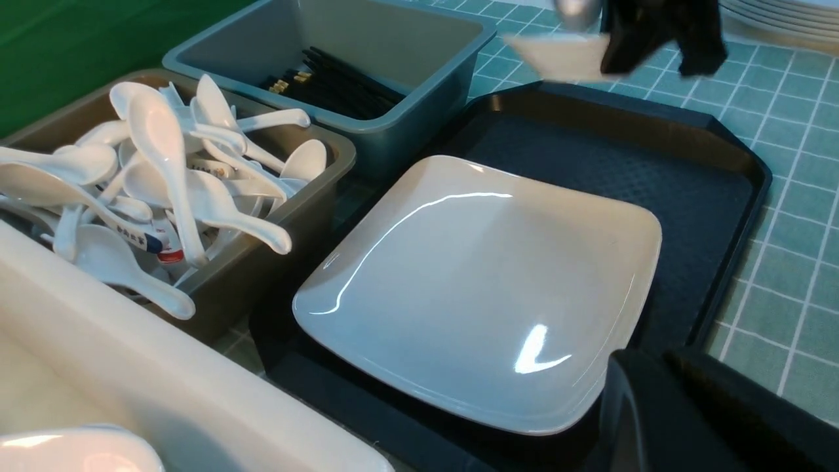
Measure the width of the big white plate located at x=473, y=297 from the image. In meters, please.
0.245
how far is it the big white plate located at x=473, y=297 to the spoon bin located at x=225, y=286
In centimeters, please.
18.9
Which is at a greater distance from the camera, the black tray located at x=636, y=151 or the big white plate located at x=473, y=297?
black tray
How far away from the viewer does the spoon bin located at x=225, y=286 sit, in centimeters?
42.8
